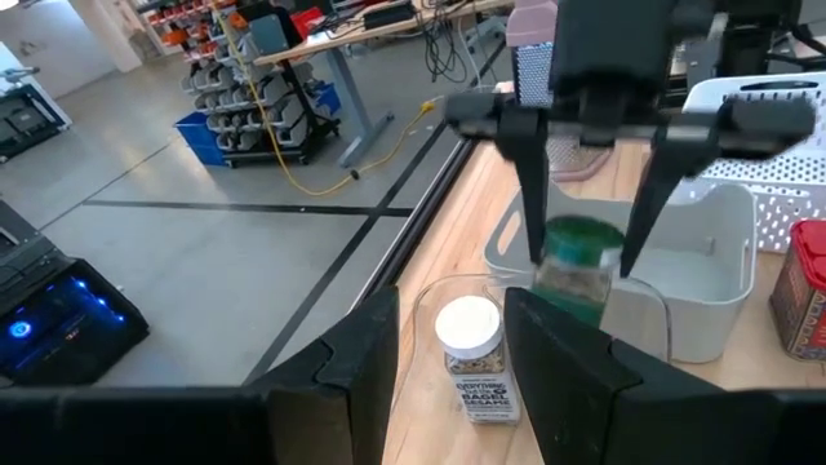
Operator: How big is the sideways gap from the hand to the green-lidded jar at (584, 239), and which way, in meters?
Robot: Maybe 0.079m to the right.
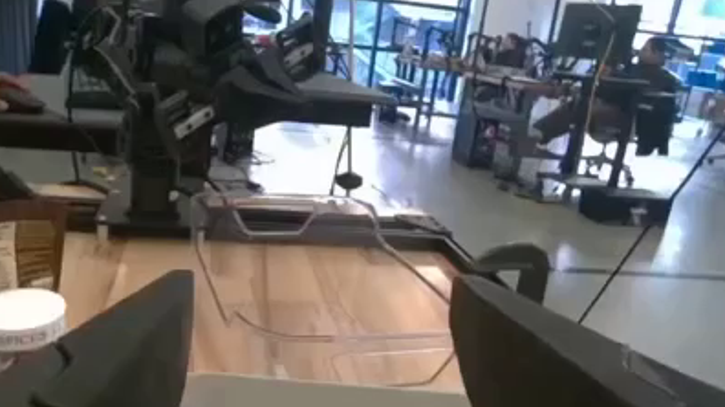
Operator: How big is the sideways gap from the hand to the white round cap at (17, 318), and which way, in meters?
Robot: Maybe 0.139m to the left.
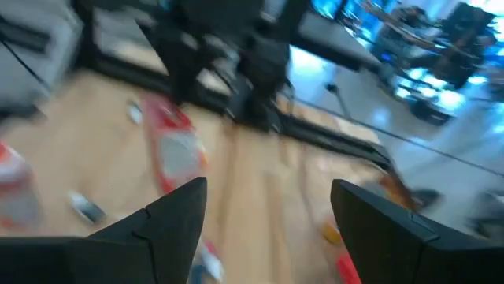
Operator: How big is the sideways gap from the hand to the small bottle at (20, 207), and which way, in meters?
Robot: Maybe 0.244m to the left.
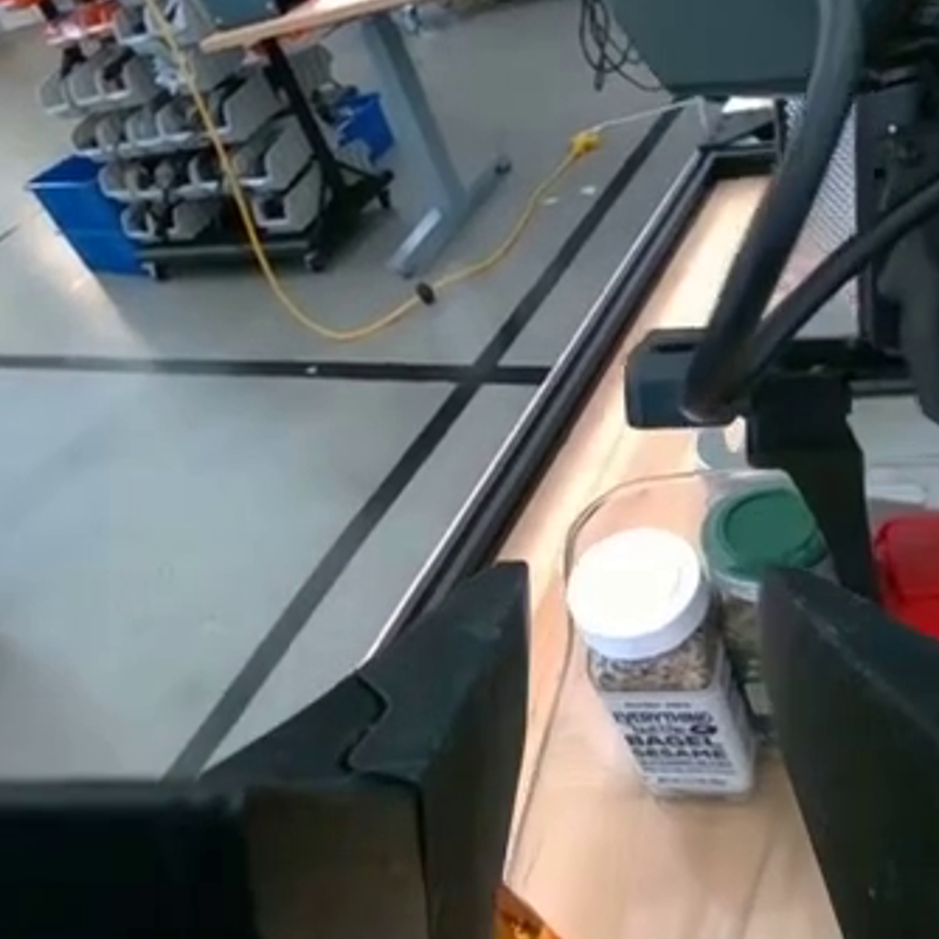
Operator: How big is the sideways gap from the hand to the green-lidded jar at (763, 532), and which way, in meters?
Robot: Maybe 0.052m to the right.
